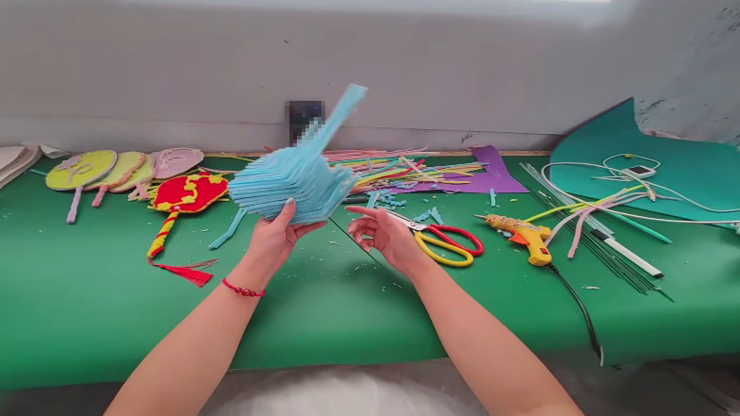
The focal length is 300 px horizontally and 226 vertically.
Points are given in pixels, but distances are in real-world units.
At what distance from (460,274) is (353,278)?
0.547 ft

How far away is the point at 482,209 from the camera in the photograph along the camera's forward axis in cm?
61.8

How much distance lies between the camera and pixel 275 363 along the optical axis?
15.01 inches

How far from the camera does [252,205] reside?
359 millimetres

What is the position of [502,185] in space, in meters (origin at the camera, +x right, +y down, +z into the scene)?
(0.289, -0.066, 0.707)

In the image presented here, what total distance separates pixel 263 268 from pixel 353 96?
33.8 cm

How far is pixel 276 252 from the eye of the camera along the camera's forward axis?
35.4 centimetres

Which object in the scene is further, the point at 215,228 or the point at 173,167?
the point at 173,167

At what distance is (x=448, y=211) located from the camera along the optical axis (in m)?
0.602

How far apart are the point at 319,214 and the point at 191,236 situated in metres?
0.251

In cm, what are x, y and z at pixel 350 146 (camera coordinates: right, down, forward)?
(-5.4, -20.7, 75.5)

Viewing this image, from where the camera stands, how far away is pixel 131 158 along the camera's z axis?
0.574m

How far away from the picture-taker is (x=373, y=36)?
0.607 meters

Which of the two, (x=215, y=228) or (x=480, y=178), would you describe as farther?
(x=480, y=178)

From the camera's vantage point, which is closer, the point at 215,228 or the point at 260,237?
the point at 260,237

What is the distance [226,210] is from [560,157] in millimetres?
849

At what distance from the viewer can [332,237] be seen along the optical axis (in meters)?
0.491

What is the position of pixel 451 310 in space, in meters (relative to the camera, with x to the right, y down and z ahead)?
(0.093, 0.161, 0.363)

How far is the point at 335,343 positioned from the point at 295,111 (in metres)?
0.583

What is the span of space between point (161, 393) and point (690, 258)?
0.824 m

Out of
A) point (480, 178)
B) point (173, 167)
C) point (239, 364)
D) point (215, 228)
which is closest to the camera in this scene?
point (239, 364)

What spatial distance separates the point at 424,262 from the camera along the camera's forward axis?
386 millimetres

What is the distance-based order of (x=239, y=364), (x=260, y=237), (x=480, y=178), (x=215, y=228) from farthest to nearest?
1. (x=480, y=178)
2. (x=215, y=228)
3. (x=239, y=364)
4. (x=260, y=237)
